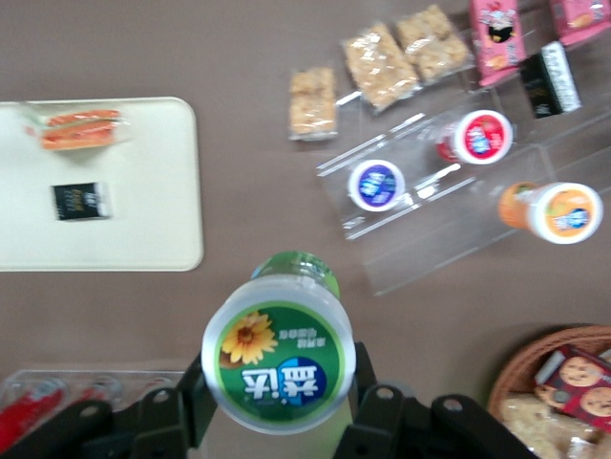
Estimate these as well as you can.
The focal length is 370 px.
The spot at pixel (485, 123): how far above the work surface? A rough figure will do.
17 centimetres
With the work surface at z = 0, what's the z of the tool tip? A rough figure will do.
42 centimetres
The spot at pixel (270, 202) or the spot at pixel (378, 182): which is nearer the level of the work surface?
The spot at pixel (270, 202)
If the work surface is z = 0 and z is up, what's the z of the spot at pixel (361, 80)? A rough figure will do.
3 centimetres
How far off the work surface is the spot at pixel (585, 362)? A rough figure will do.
8 centimetres
